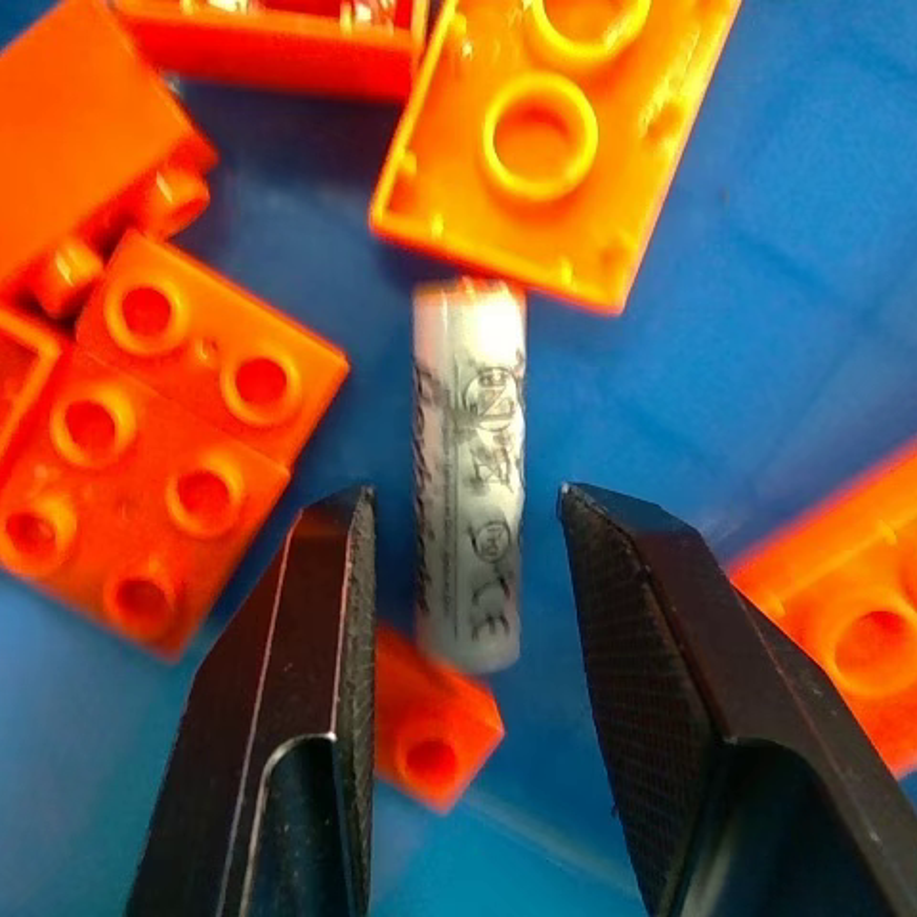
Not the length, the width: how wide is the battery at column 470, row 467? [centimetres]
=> That'd be about 1.4 centimetres.
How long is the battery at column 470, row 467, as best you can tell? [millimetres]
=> around 50 millimetres
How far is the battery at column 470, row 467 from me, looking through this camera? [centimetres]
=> Looks like 9.4 centimetres.
